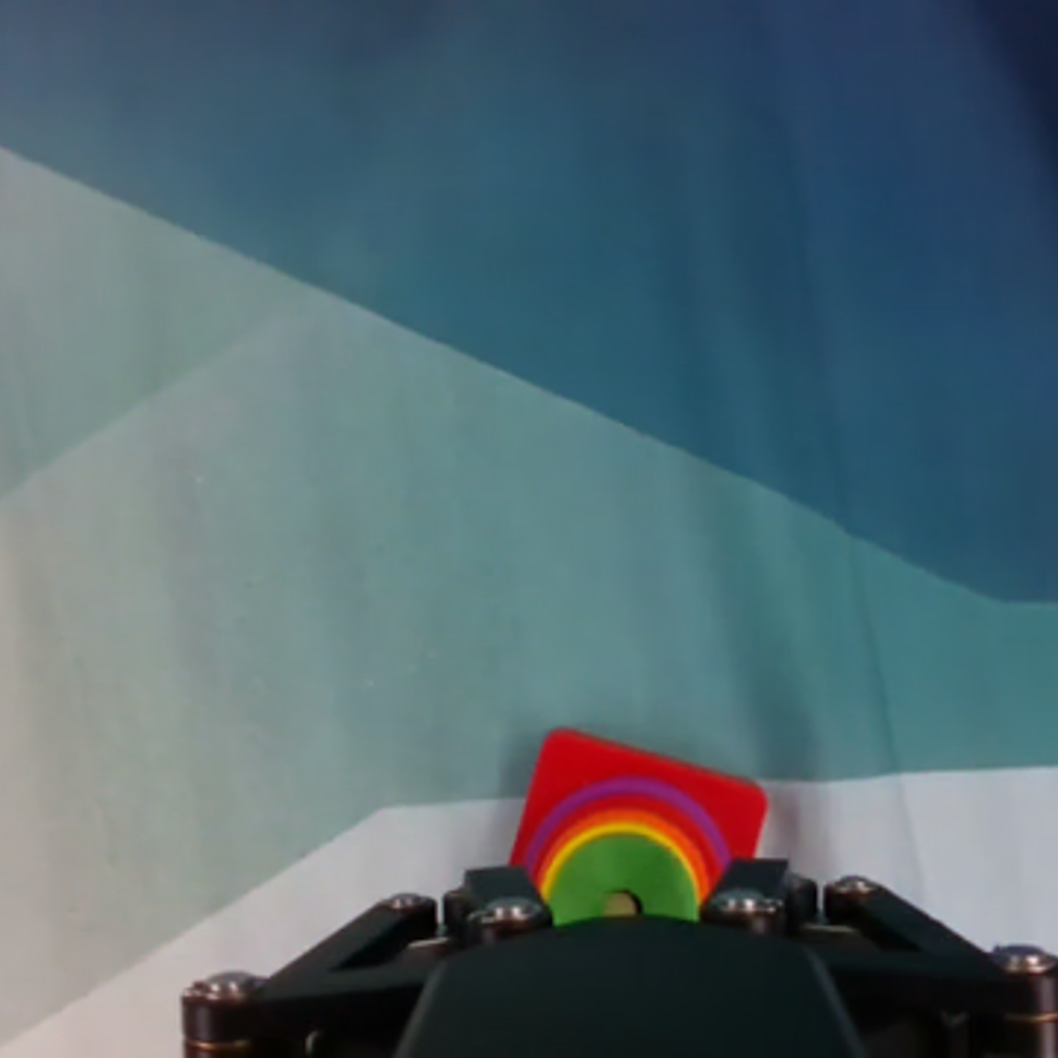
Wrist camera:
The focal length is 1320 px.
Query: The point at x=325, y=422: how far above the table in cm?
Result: Around 0.0 cm.
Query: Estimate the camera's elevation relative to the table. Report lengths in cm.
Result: Around 34.5 cm.
